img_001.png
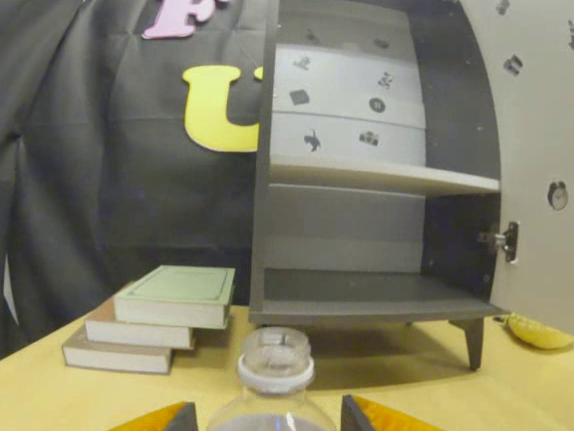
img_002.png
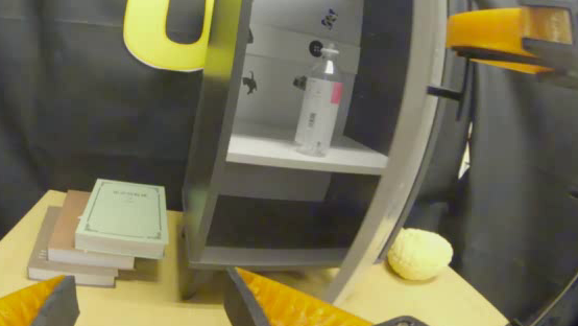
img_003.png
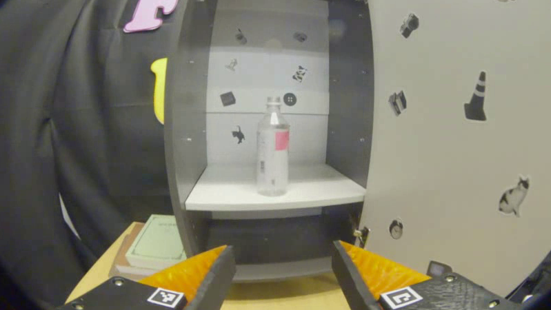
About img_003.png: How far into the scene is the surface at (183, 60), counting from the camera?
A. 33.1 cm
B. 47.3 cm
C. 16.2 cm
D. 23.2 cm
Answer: A
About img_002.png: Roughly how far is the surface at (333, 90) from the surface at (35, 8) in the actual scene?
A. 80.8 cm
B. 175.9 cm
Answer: A
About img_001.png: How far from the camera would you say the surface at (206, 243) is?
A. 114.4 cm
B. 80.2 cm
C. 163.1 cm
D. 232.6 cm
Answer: B
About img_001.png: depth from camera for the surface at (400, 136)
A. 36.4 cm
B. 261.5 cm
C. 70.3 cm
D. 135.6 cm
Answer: C
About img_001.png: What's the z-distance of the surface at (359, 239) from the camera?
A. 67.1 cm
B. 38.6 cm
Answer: A
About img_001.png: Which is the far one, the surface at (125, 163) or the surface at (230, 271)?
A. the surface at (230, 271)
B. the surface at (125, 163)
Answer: B
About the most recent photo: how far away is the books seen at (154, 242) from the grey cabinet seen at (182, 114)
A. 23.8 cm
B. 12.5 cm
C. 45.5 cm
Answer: C
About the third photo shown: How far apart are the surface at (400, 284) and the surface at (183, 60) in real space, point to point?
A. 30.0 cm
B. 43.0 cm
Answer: B
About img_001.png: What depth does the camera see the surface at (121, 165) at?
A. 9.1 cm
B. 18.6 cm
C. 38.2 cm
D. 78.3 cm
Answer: D
